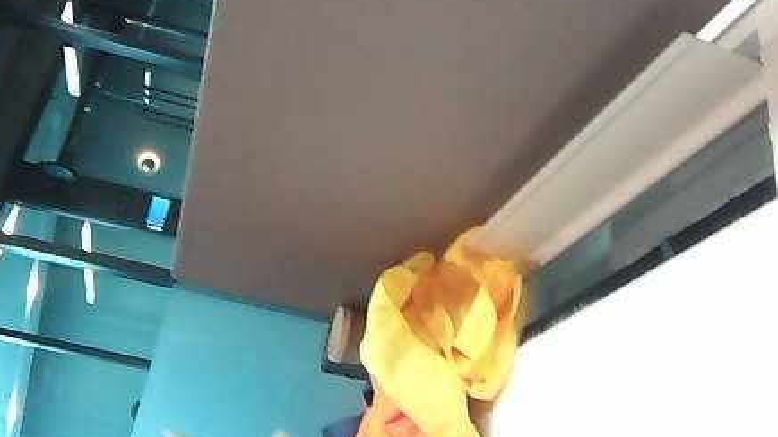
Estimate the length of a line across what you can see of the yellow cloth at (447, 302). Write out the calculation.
True span: about 19.4 cm
Endpoints: (419, 427), (464, 233)
Apparent span = sqrt((464 - 419)^2 + (427 - 233)^2) = 199 px
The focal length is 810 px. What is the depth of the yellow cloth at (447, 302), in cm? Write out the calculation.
Depth = focal length * true span / apparent span = 810 * 19.4 / 199 = 79.0 cm
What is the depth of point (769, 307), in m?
0.443
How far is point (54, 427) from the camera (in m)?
4.814
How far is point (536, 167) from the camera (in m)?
0.730
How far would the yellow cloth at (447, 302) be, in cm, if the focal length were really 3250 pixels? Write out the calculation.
Depth = focal length * true span / apparent span = 3250 * 19.4 / 199 = 316.8 cm
